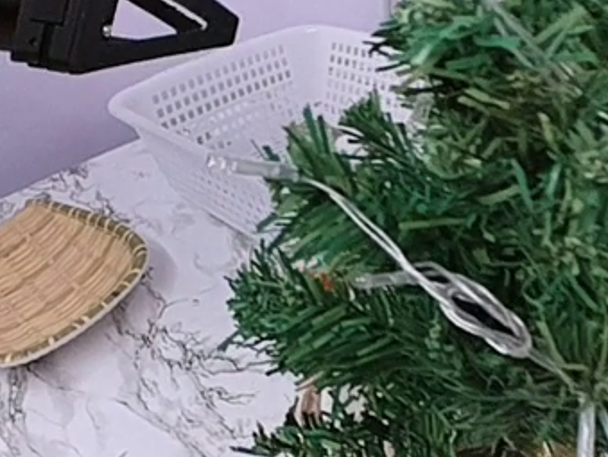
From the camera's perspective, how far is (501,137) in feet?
0.48

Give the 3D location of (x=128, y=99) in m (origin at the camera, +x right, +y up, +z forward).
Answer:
(-0.160, 0.120, 0.544)

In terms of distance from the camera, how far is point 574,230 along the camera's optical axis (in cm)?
12.5

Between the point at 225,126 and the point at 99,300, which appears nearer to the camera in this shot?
the point at 99,300

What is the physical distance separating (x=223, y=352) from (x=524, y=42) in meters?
0.33

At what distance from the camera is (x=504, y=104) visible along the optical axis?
140 mm

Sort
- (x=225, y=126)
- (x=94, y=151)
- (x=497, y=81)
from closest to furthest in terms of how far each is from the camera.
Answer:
(x=497, y=81) < (x=225, y=126) < (x=94, y=151)

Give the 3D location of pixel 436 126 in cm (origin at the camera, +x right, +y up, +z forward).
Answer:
(3.5, 2.7, 15.9)

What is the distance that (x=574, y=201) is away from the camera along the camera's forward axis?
0.415 ft

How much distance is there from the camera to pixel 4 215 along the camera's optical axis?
0.61m

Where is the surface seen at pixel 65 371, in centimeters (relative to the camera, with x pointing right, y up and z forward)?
(-17.2, -9.9, 41.2)

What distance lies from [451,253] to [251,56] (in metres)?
0.52

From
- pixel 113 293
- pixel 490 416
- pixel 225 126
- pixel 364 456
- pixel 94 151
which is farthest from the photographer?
pixel 94 151

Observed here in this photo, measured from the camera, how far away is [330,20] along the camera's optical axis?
850mm

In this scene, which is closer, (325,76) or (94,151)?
(325,76)

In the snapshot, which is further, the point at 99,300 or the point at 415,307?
the point at 99,300

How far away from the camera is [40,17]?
24.4 centimetres

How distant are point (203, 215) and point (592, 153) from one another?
46.0cm

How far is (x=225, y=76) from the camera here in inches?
24.36

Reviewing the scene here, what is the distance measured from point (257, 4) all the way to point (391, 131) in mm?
627

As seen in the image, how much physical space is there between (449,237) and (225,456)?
24.2 cm

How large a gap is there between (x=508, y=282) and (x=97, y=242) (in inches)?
16.45

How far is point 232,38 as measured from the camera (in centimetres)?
28.2
